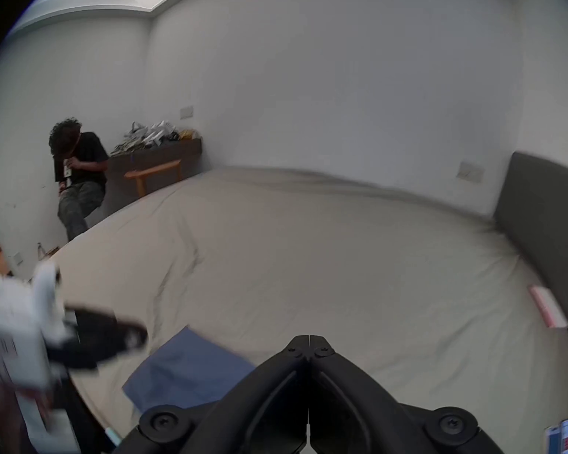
1. Compare the depth of pixel (446, 207) and pixel (193, 88). Which is farther?
pixel (193, 88)
2. Compare the depth of pixel (392, 244) and pixel (455, 199). Which is farther?
pixel (455, 199)
3. Compare the depth of pixel (278, 320) and pixel (371, 201). Which is farther?
pixel (371, 201)
4. What's the depth to pixel (262, 373)? In centimetres, please. Leave out the unit.
6.9
